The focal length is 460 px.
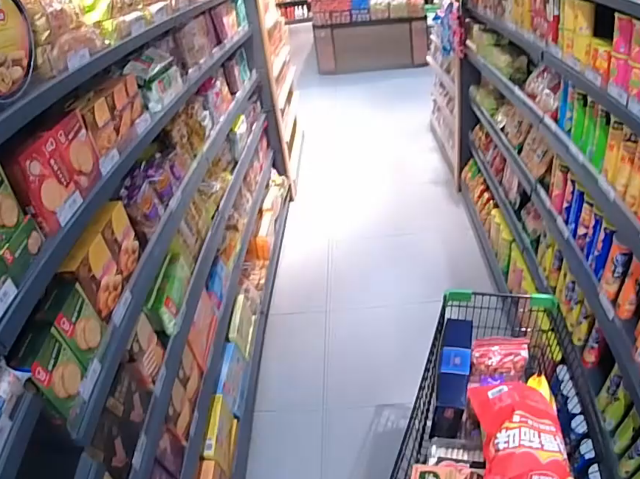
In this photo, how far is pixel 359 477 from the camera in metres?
1.569

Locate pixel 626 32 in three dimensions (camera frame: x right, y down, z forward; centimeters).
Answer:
(76.8, -53.2, 86.9)

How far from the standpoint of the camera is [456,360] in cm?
111.3

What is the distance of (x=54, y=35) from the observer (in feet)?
2.728

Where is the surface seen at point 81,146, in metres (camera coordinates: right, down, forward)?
(-0.558, -0.215, 0.937)

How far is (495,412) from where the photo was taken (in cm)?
97.4

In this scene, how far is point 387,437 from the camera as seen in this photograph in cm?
167.1

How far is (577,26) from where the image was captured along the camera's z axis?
110.2 centimetres

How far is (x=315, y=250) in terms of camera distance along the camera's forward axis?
8.736 ft

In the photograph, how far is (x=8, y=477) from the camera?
0.535 m

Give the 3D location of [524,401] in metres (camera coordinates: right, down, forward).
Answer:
(0.485, 0.393, 0.961)

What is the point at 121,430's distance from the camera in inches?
37.73
